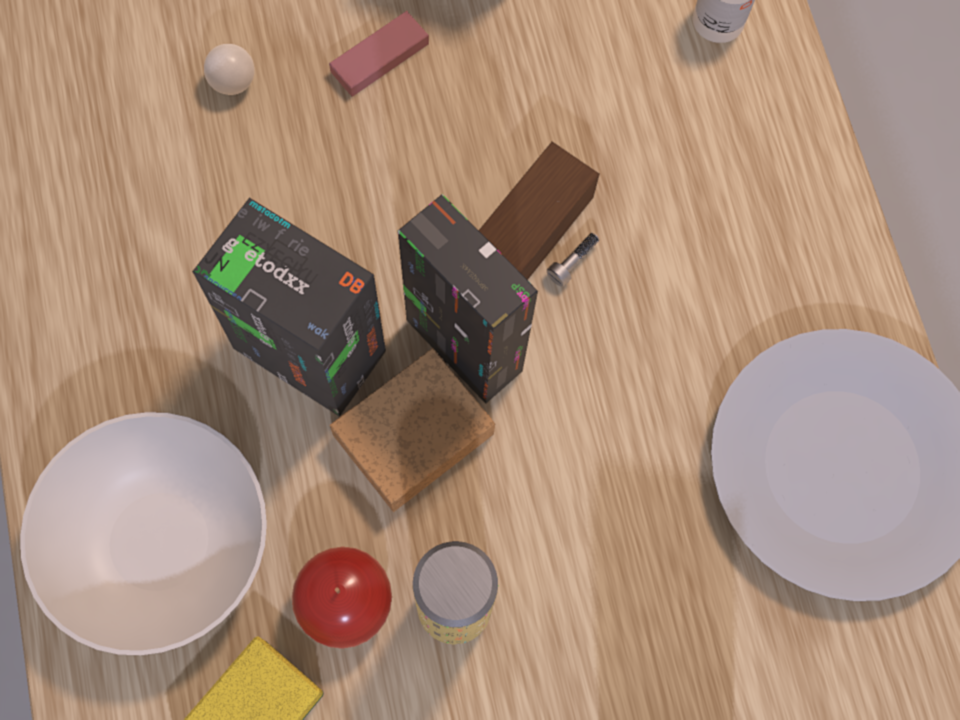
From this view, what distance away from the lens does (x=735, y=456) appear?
0.924 m

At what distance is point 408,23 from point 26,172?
328mm

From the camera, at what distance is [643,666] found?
89.2 centimetres

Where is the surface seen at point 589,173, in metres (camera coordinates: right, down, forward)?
(0.083, -0.142, 0.957)

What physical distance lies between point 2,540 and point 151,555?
893 mm

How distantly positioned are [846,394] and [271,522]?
44.1 cm

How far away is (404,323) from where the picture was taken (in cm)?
96.5

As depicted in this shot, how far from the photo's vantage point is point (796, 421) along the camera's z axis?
37.18 inches

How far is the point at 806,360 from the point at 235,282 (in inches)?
16.99

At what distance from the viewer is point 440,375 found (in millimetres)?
918

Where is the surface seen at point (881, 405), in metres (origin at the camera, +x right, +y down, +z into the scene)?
(0.304, 0.034, 0.950)

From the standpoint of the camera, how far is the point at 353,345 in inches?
33.76

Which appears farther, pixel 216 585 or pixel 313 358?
pixel 216 585

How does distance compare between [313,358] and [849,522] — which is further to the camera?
[849,522]

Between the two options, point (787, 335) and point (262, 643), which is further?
point (787, 335)

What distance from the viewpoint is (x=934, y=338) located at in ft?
5.935

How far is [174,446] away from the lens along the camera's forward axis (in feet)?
2.973
